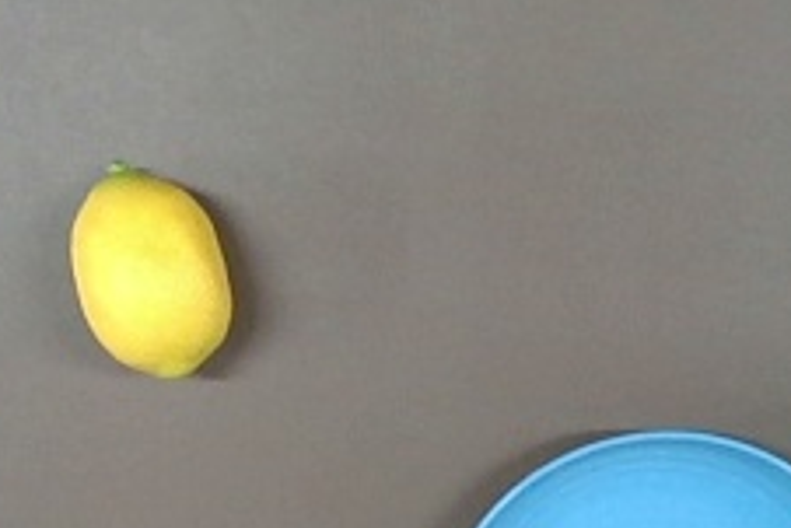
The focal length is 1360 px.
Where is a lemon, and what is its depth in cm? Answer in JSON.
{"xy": [148, 257], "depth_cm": 54.8}
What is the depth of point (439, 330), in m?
0.599
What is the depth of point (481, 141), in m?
0.586
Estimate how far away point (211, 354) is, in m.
0.606
